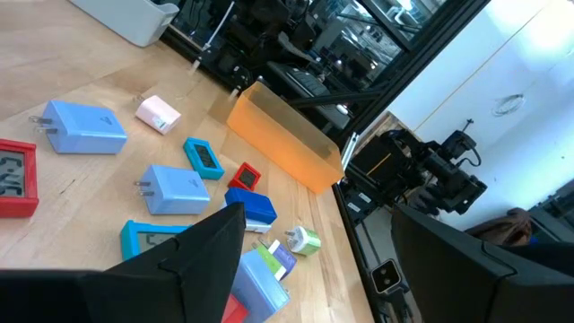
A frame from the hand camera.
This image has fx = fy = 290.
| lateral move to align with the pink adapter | Left by 18 centimetres. |
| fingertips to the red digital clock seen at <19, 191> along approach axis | 9 centimetres. |
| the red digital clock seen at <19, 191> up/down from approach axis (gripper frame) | Down by 3 centimetres. |
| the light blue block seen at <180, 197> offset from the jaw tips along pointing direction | 16 centimetres. |
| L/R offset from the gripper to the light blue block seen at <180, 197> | Left by 12 centimetres. |
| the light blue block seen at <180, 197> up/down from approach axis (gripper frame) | Down by 7 centimetres. |
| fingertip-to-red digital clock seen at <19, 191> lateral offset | Left by 20 centimetres. |
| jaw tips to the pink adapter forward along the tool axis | 28 centimetres. |
